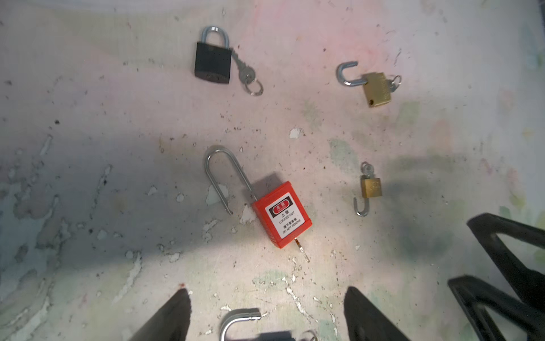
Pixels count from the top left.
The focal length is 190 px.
How wide does the black padlock measure? Tell me briefly.
=> Probably around 32 mm.
Let's figure out how wide the white label is. Tell me briefly.
=> Around 27 mm, I'd say.
